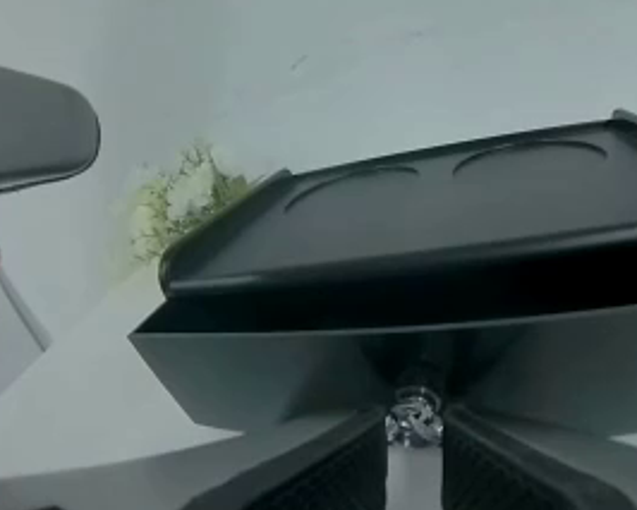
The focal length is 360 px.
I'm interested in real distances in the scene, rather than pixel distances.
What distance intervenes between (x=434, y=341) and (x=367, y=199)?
0.089m

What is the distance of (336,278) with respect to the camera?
131 mm

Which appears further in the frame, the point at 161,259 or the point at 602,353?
the point at 161,259

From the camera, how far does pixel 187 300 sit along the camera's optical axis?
0.169 metres

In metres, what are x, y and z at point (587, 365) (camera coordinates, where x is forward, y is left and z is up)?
(0.091, -0.083, -0.037)

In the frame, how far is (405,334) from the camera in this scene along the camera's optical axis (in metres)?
0.107

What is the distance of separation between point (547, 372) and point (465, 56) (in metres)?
0.401

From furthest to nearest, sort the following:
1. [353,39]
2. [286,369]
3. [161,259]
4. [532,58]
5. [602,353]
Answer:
[353,39] → [532,58] → [161,259] → [286,369] → [602,353]

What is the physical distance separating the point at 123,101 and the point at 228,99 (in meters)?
0.202

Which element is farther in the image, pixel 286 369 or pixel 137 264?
pixel 137 264

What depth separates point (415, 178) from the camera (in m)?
0.182

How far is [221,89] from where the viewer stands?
49.2 cm

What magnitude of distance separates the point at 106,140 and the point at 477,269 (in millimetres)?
680

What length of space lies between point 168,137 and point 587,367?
0.608 meters

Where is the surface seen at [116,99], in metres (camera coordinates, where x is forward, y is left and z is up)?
(0.554, 0.342, 0.245)

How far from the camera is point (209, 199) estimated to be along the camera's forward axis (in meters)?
0.413

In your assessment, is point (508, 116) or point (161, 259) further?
point (508, 116)

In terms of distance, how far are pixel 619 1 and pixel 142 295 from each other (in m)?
0.620

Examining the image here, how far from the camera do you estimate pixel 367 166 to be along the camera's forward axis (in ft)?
0.778

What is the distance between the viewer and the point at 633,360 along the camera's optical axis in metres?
0.085

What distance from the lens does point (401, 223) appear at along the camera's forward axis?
5.60 inches

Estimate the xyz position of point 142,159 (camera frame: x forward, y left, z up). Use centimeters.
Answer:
(59.4, 30.0, 15.5)

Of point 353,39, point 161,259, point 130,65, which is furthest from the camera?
point 130,65
